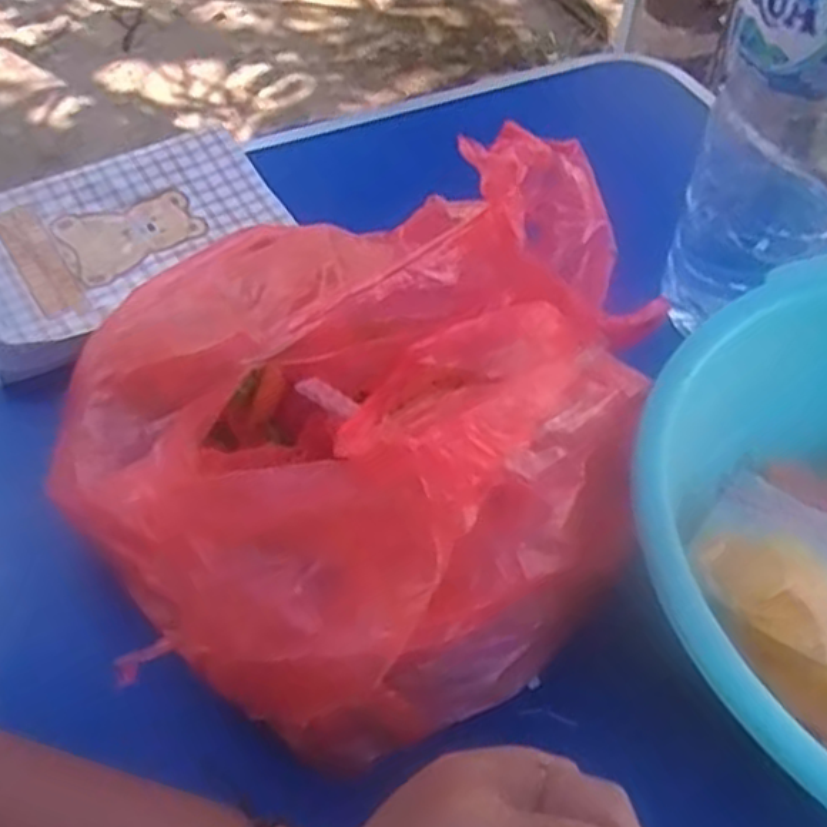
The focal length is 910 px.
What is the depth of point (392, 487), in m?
0.34
